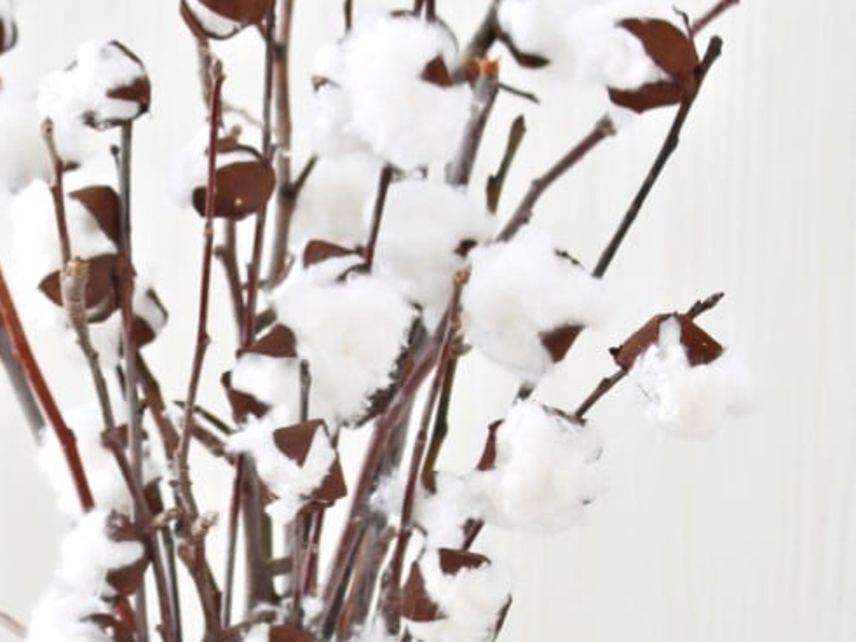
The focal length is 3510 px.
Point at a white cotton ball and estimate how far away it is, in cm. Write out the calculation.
Position in the image: (344, 332)
Edge pixels: (326, 259), (363, 416)
Apparent size = √((363 - 326)² + (416 - 259)²) = 161 px
Physical size ≈ 5.5 cm
Distance from the camera = focal length × physical size / apparent size = 3510 × 5.5 / 161 = 119.9 cm
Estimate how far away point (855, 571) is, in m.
1.607
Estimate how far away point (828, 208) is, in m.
1.595
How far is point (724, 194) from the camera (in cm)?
162.4
